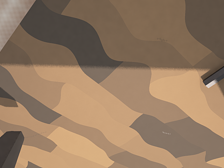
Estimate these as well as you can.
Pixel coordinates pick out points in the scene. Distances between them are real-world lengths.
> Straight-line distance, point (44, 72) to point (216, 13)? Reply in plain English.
Around 2.7 inches, point to point.
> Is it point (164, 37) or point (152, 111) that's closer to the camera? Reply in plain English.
Point (164, 37) is nearer the lens.
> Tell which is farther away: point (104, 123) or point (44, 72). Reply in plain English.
Point (104, 123) is more distant.
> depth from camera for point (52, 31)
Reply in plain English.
2.9 inches.
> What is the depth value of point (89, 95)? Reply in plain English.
Looks like 3.7 inches.
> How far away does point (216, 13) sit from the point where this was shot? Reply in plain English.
It's 2.7 inches away.
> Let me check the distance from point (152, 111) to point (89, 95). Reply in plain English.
It comes to 1.3 inches.
